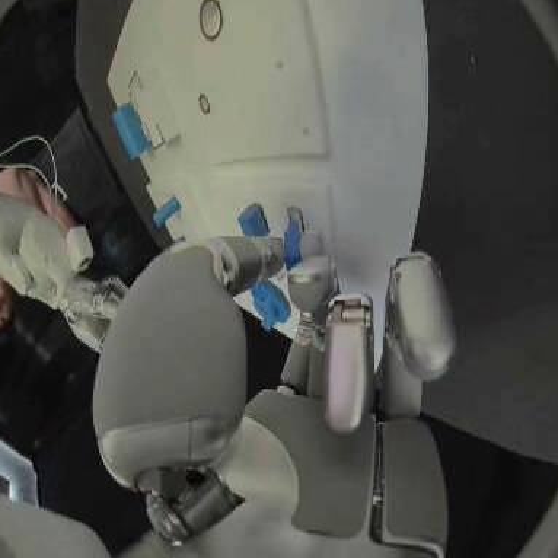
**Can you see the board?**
Yes

